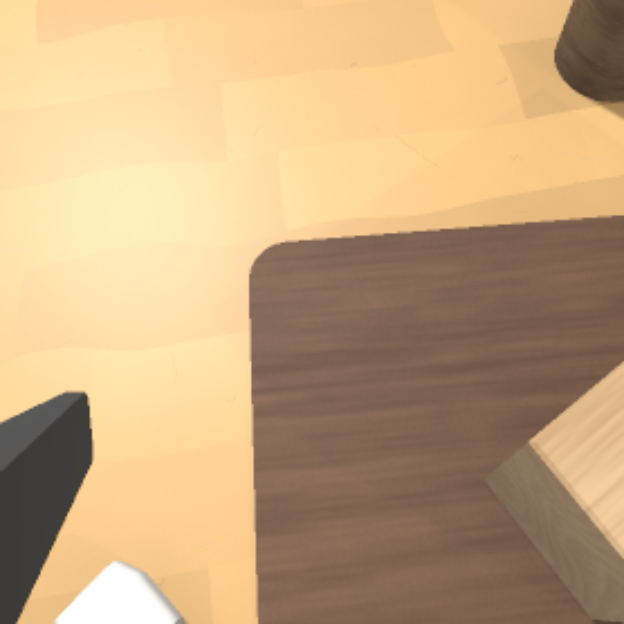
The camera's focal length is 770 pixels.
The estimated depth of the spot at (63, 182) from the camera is 9.4 inches.
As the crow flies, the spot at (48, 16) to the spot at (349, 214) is 5.1 inches.
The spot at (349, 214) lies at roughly 9.1 inches from the camera.
